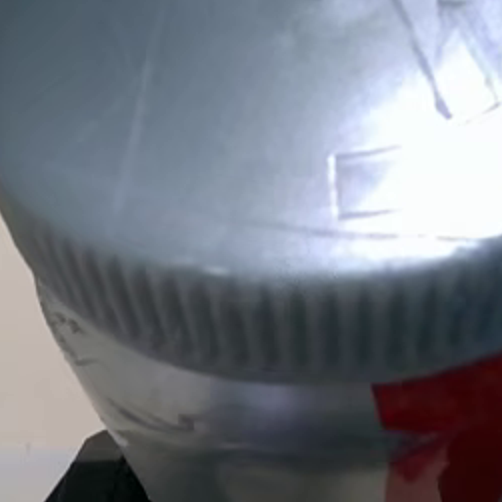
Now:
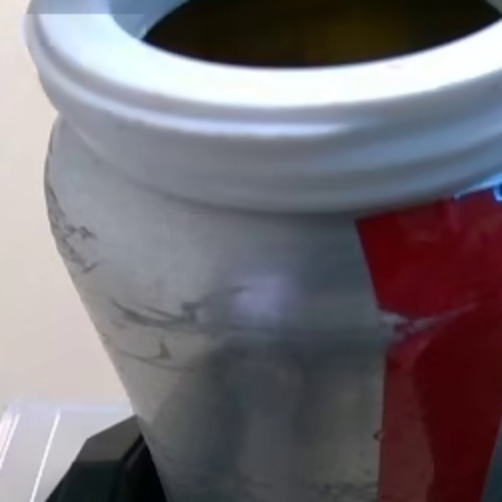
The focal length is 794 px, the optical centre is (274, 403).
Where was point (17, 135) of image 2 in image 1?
out of view
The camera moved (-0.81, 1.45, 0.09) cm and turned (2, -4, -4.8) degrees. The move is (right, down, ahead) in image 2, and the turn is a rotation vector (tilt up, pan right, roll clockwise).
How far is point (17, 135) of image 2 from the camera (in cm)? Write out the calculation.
In image 1: out of view, so can't triangulate
Estimated depth ≈ 42.3 cm
